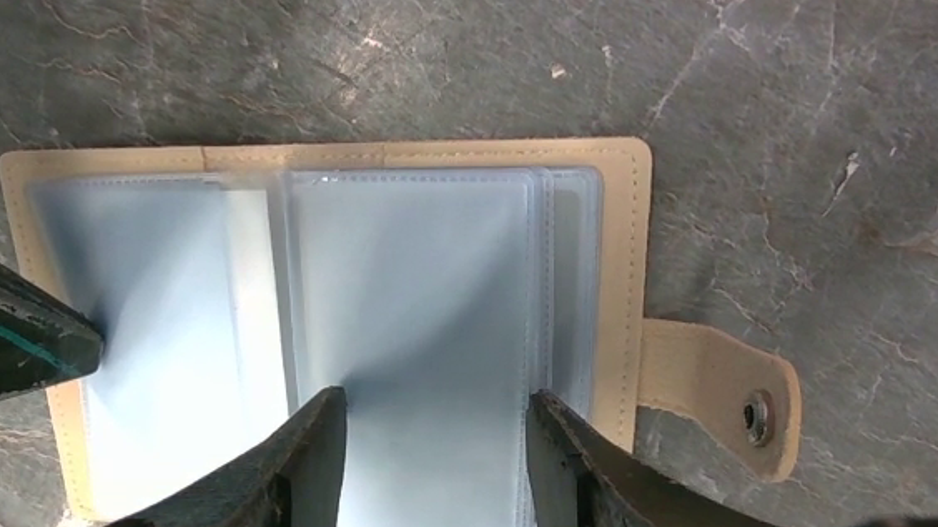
### Would the tool's pointing direction hit within 1 inch of the beige card holder at <691, 371>?
no

### Looking at this photo, what's the depth of the beige card holder at <691, 371>?
about 5.8 inches

